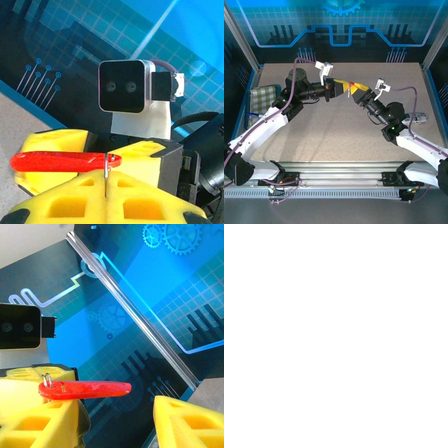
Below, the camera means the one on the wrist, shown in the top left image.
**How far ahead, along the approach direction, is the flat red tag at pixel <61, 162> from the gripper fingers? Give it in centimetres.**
1.5

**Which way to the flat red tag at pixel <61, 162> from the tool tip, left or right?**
left

